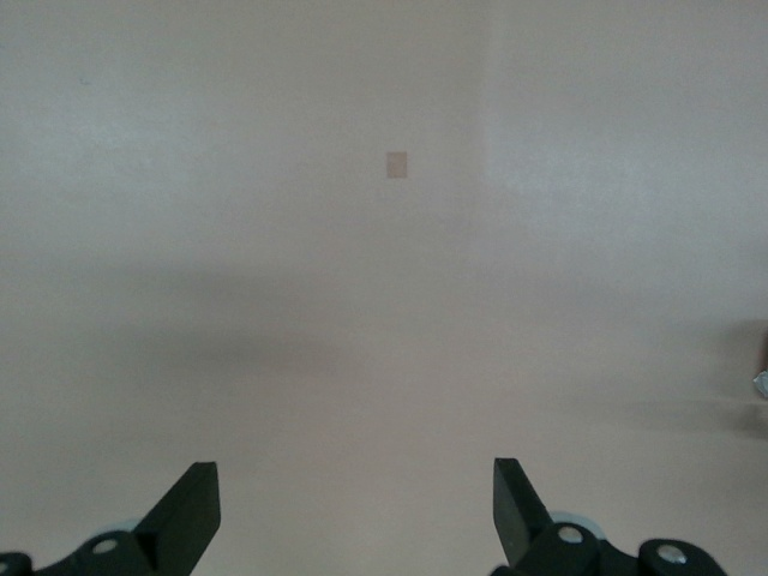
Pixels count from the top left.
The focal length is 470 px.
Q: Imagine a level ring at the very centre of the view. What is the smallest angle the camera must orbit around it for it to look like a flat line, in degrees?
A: around 82 degrees
